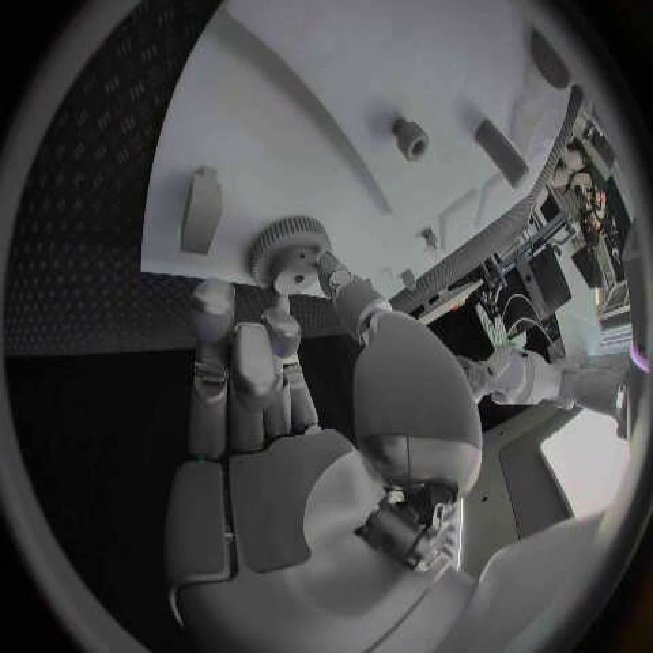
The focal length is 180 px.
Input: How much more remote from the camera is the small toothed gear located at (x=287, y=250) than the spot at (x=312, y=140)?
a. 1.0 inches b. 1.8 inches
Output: b.
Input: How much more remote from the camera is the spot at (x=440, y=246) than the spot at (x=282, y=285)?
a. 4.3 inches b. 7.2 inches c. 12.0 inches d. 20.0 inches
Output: a.
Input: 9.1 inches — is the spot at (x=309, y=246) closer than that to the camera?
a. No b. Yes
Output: b.
